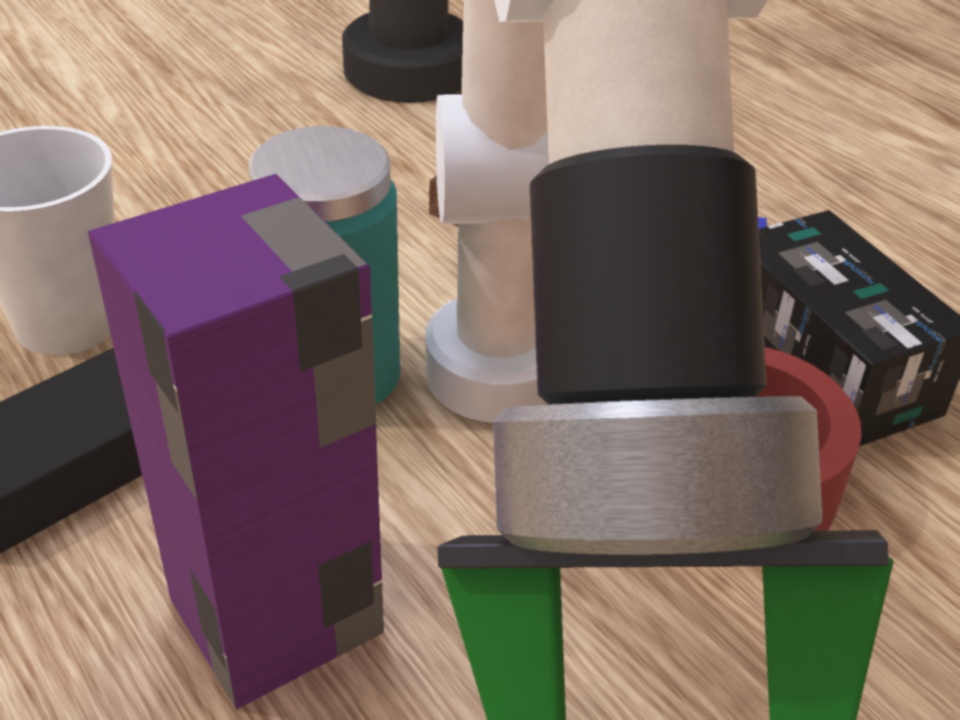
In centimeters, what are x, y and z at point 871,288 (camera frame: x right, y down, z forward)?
(20.8, -3.8, 62.5)

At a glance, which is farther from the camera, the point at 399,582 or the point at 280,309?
the point at 399,582

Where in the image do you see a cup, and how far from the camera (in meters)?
(53, 236), 0.599 meters

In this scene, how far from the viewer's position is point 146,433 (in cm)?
44.0

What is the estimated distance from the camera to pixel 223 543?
0.426 meters

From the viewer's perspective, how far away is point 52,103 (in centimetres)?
87.6

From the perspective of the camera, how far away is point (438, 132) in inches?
22.15

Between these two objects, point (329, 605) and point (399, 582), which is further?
point (399, 582)

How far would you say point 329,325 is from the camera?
1.297ft

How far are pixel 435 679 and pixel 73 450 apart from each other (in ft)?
0.669

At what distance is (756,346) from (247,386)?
0.592ft

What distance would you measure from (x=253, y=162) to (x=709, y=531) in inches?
14.29

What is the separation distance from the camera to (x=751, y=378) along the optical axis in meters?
0.277

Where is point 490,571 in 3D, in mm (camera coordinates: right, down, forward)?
(3, 54, 298)

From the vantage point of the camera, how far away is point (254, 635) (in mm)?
467

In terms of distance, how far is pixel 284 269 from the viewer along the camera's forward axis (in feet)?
1.269

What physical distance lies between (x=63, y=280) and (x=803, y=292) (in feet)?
1.283

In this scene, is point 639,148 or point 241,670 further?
point 241,670
